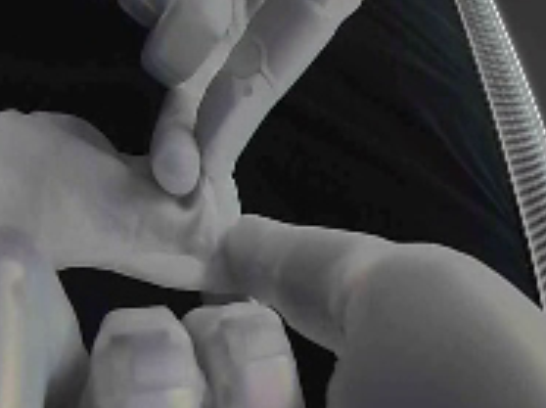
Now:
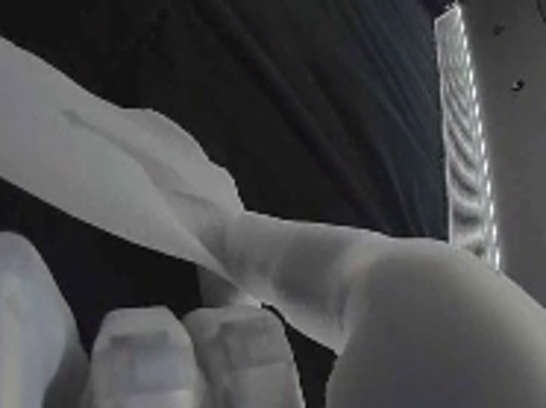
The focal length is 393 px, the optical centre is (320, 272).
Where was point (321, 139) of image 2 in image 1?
[368, 139]
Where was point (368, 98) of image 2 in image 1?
[397, 69]
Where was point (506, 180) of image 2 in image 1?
[545, 84]
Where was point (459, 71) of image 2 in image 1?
out of view
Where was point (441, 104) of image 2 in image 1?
[464, 27]
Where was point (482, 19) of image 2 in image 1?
out of view
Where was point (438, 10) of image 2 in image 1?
out of view
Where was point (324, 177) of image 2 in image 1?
[380, 174]
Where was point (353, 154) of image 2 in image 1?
[399, 134]
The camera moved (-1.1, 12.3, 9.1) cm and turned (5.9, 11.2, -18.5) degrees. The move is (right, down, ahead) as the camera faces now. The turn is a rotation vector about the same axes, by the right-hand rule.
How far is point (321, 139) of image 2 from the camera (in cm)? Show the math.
In image 1: (368, 139)
Lens distortion: too large to triangulate
Depth by eye ≈ 104.7 cm
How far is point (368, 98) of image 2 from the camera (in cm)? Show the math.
In image 1: (397, 69)
Lens distortion: too large to triangulate
Depth by eye ≈ 134.2 cm
